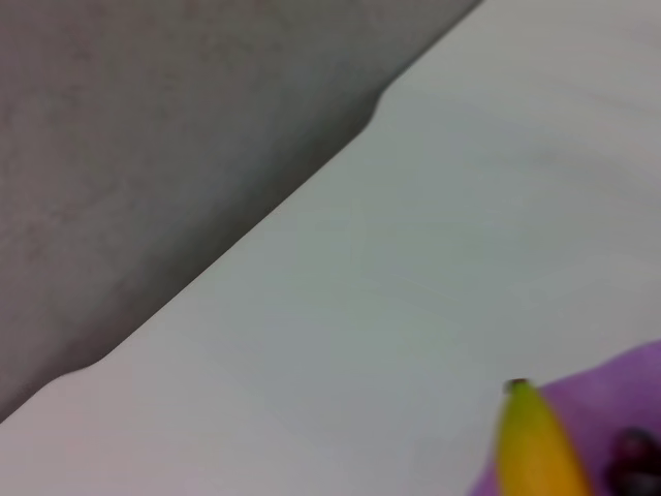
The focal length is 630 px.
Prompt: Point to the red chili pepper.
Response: This photo doesn't show any red chili pepper.

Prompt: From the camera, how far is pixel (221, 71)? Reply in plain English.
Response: Its depth is about 48.6 cm.

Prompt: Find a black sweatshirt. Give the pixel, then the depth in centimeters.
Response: I can't find the black sweatshirt in this picture.

